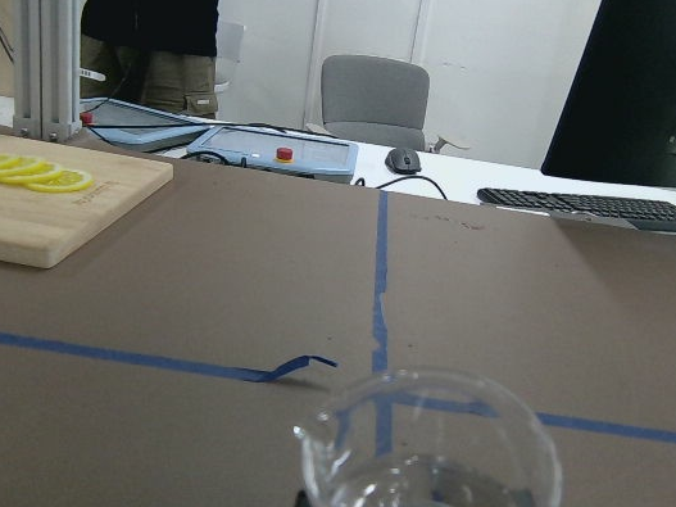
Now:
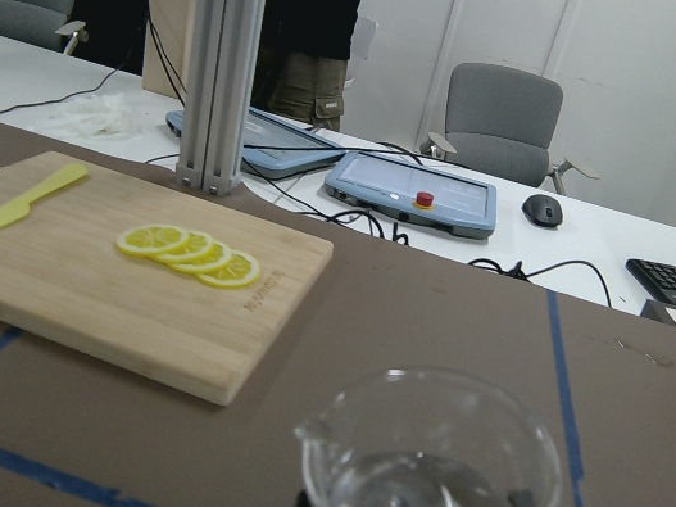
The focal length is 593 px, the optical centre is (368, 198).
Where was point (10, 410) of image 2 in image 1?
out of view
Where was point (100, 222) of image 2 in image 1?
out of view
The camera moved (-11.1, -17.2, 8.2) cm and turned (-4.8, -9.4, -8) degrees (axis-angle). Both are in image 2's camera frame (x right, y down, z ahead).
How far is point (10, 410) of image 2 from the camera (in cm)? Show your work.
Same point in image 1: out of view, so can't triangulate
Estimated depth ≈ 35.2 cm
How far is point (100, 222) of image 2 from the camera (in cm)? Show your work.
Same point in image 1: out of view, so can't triangulate
Estimated depth ≈ 51.4 cm
